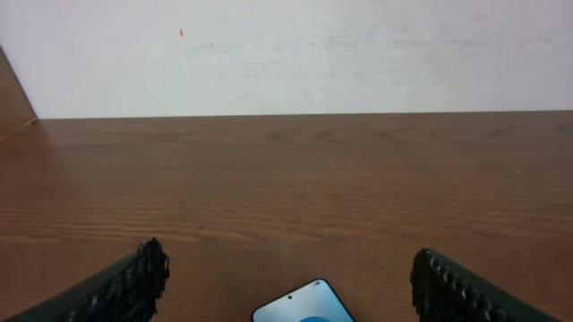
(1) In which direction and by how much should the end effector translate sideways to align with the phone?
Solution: 0.02m right
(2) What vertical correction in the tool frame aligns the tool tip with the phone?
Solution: 0.15m down
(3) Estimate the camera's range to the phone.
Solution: About 0.25m
